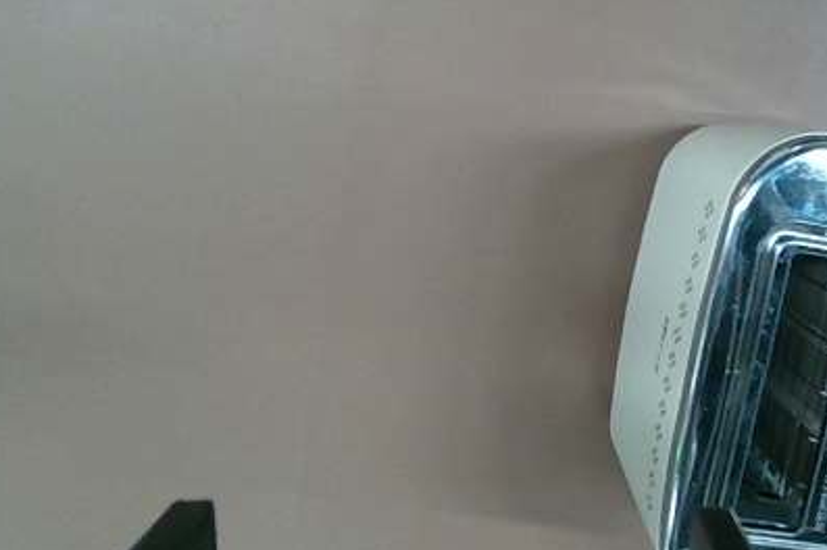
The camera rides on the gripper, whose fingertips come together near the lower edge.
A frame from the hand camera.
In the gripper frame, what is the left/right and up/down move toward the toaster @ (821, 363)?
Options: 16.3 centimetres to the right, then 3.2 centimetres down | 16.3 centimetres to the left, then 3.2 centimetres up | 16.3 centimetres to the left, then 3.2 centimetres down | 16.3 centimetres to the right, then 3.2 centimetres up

16.3 centimetres to the right, then 3.2 centimetres down

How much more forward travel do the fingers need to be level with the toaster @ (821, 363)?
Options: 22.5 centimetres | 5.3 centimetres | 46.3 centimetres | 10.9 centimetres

22.5 centimetres

